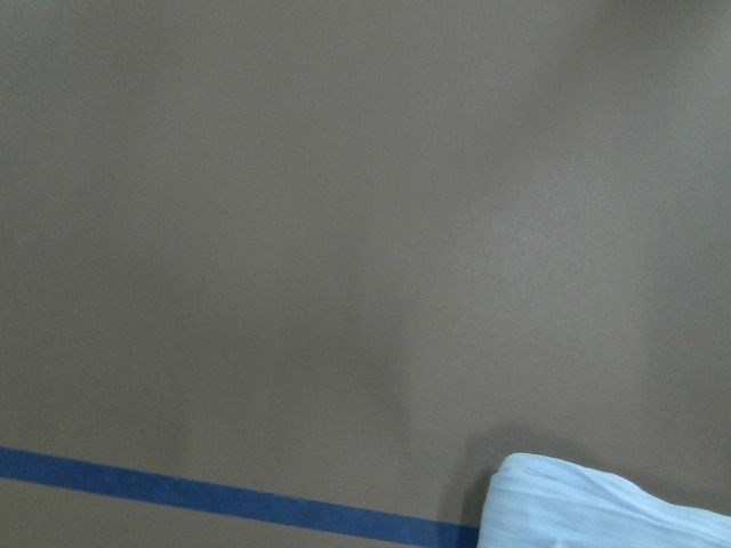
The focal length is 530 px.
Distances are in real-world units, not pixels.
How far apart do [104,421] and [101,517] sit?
0.106ft

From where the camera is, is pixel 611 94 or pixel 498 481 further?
pixel 611 94

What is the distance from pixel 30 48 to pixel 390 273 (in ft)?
0.602

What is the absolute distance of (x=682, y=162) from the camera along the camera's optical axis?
0.894ft

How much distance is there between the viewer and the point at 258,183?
0.752 ft

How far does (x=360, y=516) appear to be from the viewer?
198mm

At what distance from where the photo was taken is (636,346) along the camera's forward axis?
0.237 metres

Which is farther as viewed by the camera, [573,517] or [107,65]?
[107,65]

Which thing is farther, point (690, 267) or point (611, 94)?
point (611, 94)

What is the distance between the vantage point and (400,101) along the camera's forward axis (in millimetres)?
254

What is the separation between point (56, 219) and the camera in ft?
0.689

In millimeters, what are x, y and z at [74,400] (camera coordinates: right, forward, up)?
(-106, 192, -45)

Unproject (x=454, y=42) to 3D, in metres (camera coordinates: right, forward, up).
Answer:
(0.045, 0.269, 0.119)

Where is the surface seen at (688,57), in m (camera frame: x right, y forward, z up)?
(0.179, 0.294, 0.122)

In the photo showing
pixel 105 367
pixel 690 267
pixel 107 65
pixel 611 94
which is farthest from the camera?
pixel 611 94

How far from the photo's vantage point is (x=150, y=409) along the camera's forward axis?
0.196 metres

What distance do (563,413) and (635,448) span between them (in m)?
0.034

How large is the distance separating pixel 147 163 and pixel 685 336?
0.250 meters

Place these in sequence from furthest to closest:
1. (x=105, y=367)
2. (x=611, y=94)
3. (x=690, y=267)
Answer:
1. (x=611, y=94)
2. (x=690, y=267)
3. (x=105, y=367)

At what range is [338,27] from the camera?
0.850 ft

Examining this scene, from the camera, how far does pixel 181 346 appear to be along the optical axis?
0.204 m

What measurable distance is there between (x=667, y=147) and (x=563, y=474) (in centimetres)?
17.7
